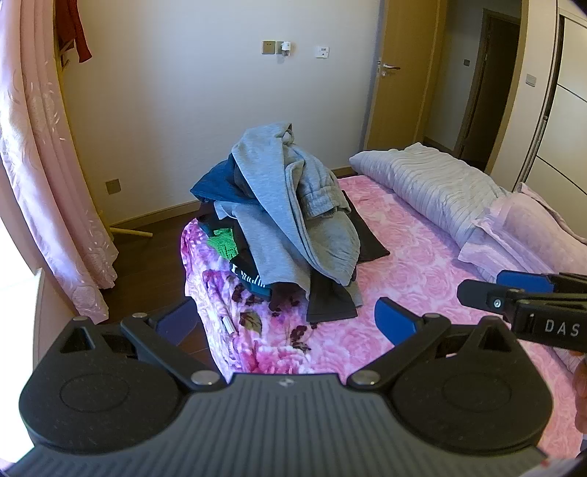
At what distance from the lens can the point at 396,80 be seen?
1830 mm

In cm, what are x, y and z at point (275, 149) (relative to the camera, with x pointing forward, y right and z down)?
(67.0, -2.6, -21.3)

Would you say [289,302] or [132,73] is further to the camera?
[132,73]

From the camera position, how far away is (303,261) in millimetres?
603

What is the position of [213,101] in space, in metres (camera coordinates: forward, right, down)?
(1.453, -0.427, -0.786)

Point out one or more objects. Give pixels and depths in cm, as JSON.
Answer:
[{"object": "blue garment", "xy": [217, 185], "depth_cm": 69.5}, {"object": "bed", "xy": [422, 279], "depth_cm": 76.6}, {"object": "floor", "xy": [147, 279], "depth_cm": 135.2}]

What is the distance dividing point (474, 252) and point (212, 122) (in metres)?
1.525

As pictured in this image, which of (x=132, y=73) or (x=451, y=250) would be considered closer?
(x=451, y=250)

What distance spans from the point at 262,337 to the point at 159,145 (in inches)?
52.88

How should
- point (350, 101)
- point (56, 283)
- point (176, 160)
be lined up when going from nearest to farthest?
1. point (56, 283)
2. point (176, 160)
3. point (350, 101)

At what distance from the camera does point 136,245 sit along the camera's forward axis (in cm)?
152.9

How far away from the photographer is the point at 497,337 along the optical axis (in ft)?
0.235

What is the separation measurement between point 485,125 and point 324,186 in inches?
139.55

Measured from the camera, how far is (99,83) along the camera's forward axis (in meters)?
1.032

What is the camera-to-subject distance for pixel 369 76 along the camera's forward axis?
71.27 inches

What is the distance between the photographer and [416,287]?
739 millimetres

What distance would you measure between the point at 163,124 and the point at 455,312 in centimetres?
164.2

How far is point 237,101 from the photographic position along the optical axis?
1526mm
